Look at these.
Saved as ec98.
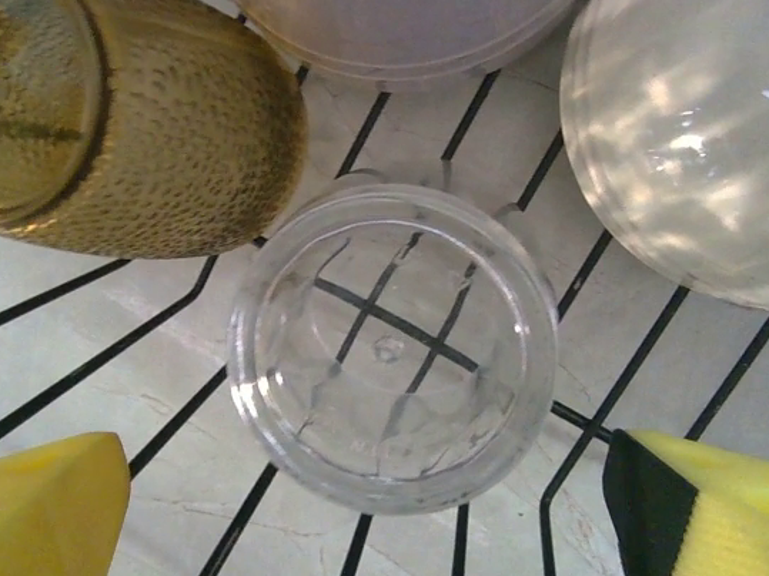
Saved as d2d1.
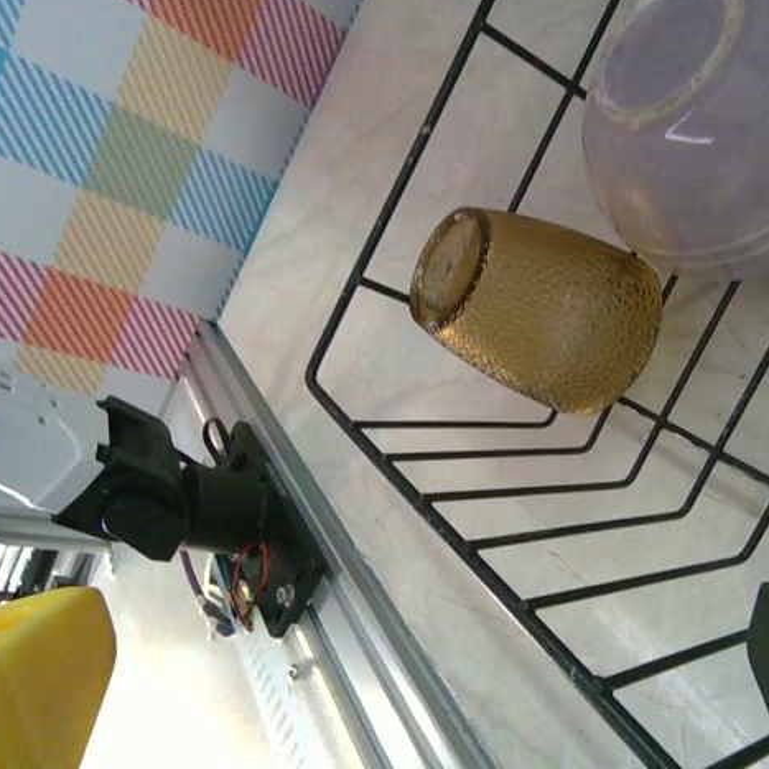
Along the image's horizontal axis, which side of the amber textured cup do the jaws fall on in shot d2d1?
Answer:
left
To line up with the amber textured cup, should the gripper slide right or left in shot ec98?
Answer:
left
